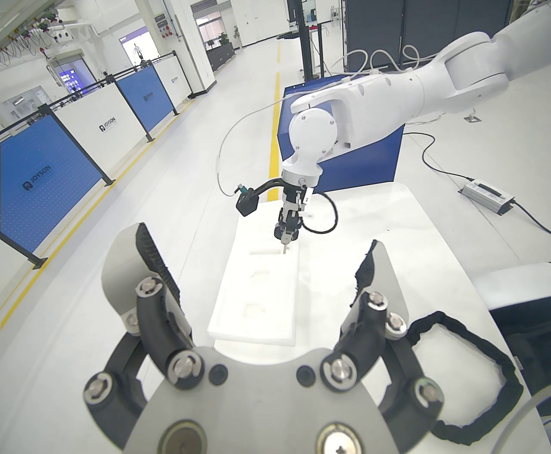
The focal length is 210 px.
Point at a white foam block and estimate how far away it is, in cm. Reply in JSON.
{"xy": [257, 293], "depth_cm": 51.8}
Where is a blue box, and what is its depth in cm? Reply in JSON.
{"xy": [370, 164], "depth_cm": 73.9}
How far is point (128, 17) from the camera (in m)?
4.51
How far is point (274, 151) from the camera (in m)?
2.36
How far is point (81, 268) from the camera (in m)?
1.86
